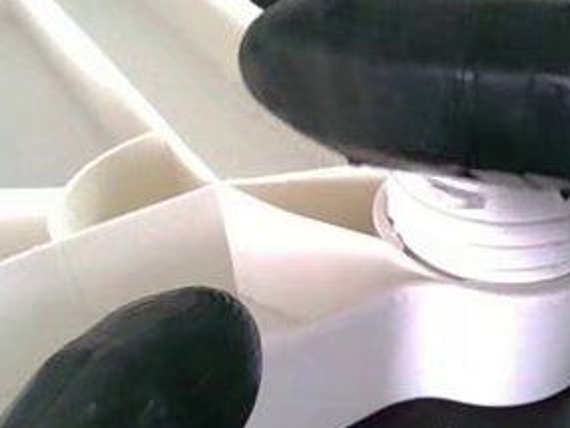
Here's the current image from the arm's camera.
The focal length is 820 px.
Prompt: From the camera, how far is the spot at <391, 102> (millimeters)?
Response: 116 mm

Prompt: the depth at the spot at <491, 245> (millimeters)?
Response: 151 mm

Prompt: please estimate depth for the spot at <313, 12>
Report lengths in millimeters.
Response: 128 mm

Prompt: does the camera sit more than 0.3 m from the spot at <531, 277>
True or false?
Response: False

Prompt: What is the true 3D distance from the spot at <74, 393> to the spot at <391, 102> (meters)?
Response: 0.064 m

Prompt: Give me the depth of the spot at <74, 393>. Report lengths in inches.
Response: 2.8 in

